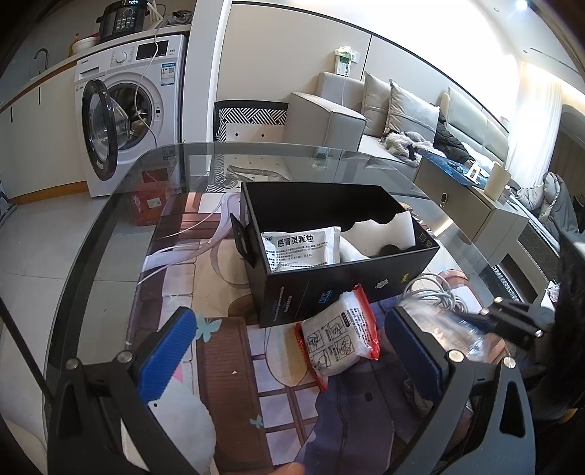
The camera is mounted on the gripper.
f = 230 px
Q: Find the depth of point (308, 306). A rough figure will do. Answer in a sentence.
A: Point (308, 306) lies at roughly 0.18 m from the camera.
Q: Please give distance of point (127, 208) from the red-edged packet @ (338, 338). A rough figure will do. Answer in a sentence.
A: The distance separating point (127, 208) and the red-edged packet @ (338, 338) is roughly 0.33 m.
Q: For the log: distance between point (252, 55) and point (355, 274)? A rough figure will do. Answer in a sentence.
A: The straight-line distance between point (252, 55) and point (355, 274) is 1.61 m.
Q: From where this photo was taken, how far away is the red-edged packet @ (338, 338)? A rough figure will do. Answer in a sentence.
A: The red-edged packet @ (338, 338) lies at roughly 0.15 m from the camera.
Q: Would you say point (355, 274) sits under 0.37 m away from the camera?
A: yes
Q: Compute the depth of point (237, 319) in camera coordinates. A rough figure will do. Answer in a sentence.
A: Point (237, 319) appears at a camera distance of 0.18 m.
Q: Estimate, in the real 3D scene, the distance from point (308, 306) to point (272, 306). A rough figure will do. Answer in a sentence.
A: Measured point to point, point (308, 306) and point (272, 306) are 0.03 m apart.
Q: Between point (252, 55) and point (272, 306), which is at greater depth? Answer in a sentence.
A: Between point (252, 55) and point (272, 306), the one lying at greater depth is point (252, 55).
